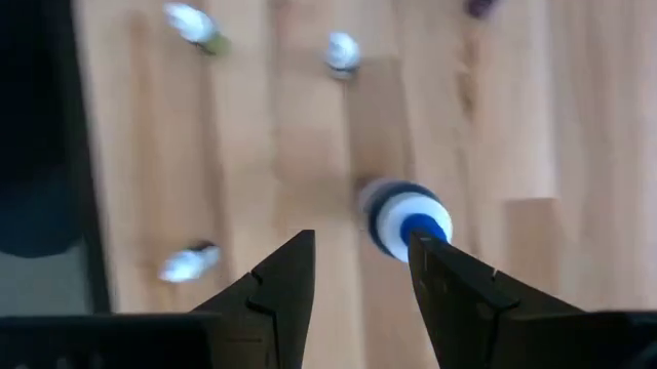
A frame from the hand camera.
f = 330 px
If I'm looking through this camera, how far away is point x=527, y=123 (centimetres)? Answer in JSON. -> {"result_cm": 21.6}
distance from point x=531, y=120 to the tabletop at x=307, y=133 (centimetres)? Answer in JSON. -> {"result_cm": 14.8}
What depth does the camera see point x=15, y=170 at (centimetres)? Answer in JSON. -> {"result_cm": 25.1}
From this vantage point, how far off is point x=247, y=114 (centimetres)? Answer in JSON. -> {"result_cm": 23.3}
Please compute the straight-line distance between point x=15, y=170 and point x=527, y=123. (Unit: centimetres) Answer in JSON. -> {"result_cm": 37.1}
